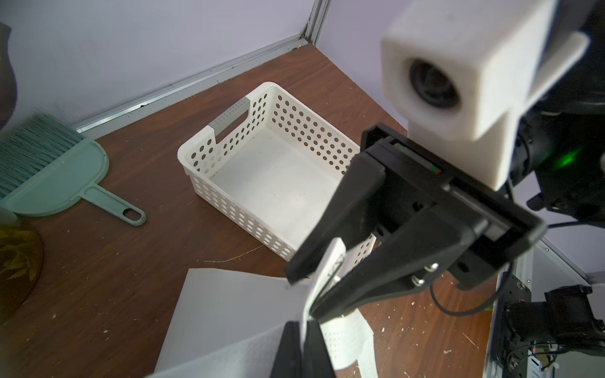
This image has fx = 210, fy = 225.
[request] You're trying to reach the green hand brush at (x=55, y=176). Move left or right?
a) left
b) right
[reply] a) left
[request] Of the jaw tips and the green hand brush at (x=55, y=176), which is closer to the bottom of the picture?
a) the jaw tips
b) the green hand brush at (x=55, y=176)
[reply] a) the jaw tips
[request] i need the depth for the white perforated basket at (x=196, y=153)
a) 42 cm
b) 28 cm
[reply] b) 28 cm
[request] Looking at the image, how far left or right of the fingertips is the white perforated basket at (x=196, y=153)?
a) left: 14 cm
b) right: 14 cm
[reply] a) left: 14 cm
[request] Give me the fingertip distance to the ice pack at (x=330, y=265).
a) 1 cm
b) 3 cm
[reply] b) 3 cm
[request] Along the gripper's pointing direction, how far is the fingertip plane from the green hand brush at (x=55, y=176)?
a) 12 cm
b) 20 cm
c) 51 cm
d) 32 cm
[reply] b) 20 cm
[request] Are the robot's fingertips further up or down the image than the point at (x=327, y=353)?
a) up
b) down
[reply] a) up
